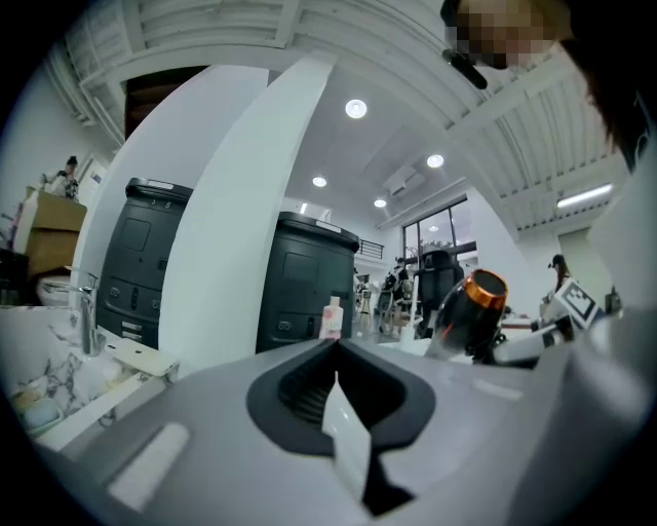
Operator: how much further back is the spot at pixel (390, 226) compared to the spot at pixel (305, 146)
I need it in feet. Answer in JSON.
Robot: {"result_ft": 9.2}
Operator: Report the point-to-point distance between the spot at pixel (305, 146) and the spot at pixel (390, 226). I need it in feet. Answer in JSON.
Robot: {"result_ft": 16.5}
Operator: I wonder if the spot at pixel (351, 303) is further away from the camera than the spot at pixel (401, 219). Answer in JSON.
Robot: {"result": false}
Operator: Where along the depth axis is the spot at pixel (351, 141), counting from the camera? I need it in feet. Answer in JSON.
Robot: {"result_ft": 13.2}
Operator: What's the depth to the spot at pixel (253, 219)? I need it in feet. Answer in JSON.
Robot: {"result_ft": 1.1}
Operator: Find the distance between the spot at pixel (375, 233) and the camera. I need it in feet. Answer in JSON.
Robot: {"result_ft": 23.7}
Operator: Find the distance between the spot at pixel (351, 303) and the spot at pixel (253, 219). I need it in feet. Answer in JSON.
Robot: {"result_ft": 2.1}
